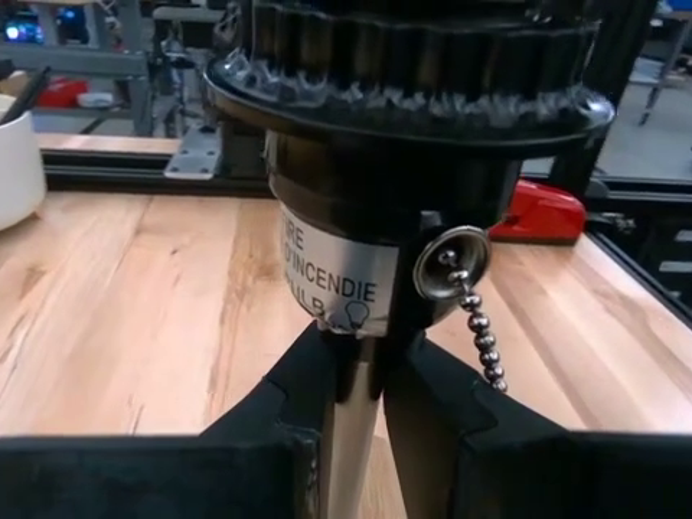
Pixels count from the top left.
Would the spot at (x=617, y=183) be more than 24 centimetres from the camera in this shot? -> yes
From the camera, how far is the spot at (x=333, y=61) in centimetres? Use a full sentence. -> Along the camera's viewing axis, the spot at (x=333, y=61) is 6.2 centimetres out.
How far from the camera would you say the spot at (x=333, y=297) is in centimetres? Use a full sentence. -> The z-distance from the camera to the spot at (x=333, y=297) is 7.9 centimetres.
